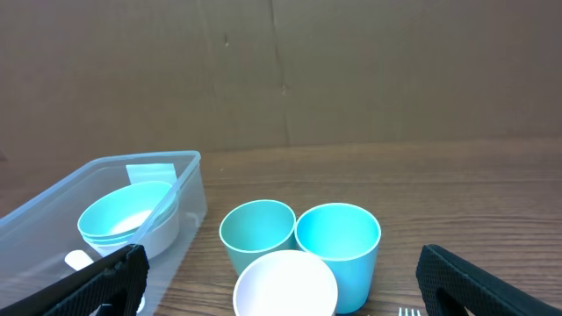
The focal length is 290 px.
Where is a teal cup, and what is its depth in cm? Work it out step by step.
Pixel: (338, 228)
Opposite edges: (321, 205), (369, 288)
Size in pixels = √((369 − 321)² + (288 − 205)²) = 96 px
Physical size ≈ 8.8 cm
Distance = focal length × physical size / size in pixels = 290 × 8.8 / 96 = 26.6 cm
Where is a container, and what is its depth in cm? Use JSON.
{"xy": [39, 233], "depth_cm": 34.7}
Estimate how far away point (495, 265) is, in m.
0.30
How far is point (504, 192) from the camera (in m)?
0.40
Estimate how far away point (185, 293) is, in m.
0.32
